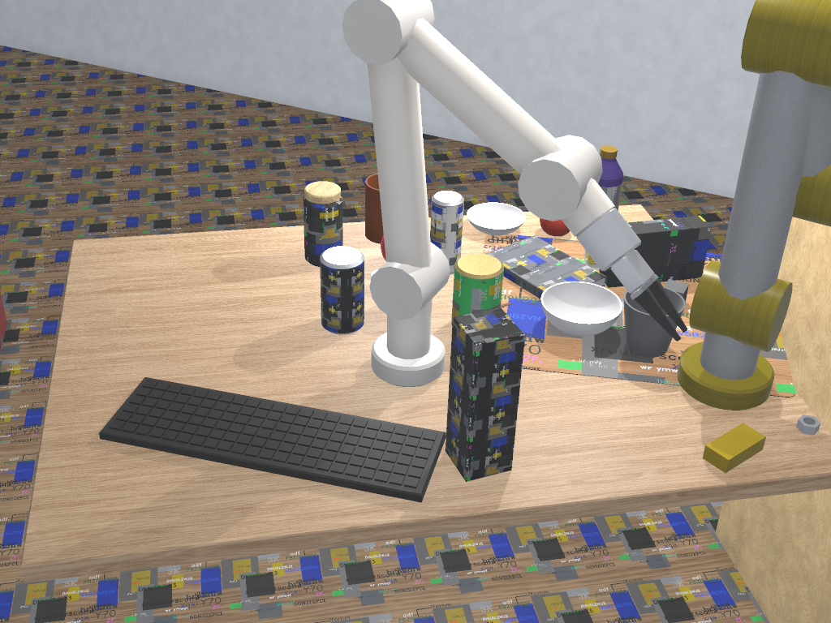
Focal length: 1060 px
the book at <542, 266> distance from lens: 178 centimeters
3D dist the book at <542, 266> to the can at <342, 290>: 38 centimeters
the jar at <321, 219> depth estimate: 174 centimeters
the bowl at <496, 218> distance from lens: 195 centimeters
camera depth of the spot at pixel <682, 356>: 153 centimeters
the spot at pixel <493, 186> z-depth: 422 centimeters
